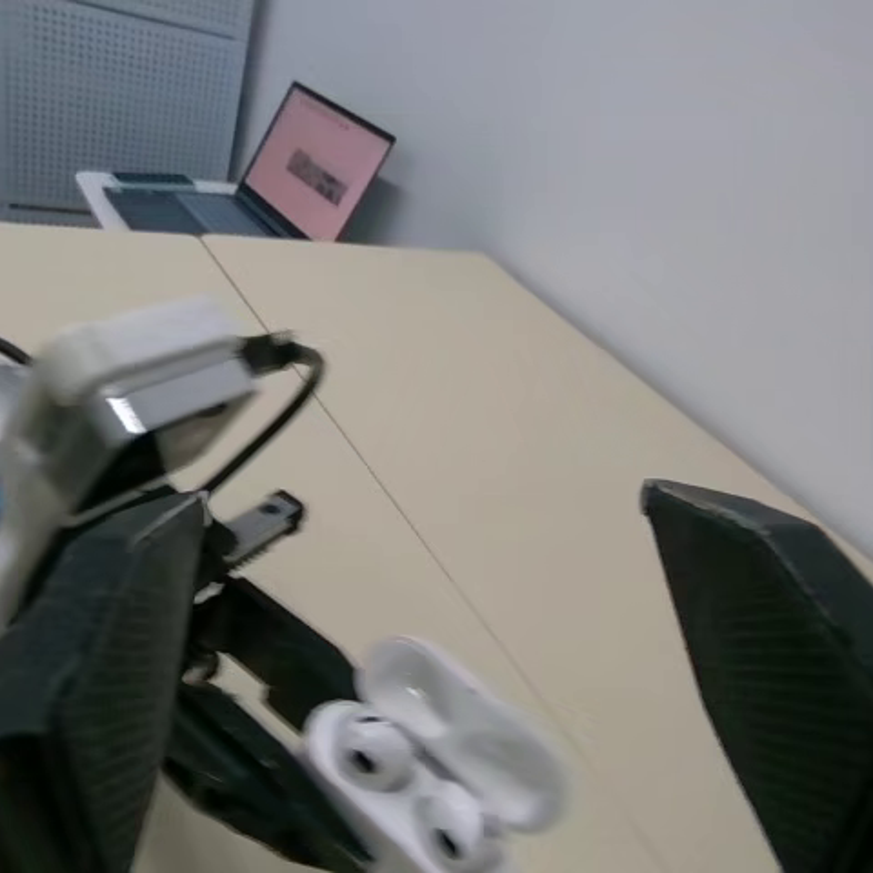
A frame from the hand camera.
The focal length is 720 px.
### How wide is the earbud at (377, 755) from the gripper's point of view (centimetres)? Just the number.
1.8

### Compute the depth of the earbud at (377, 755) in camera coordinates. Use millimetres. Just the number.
156

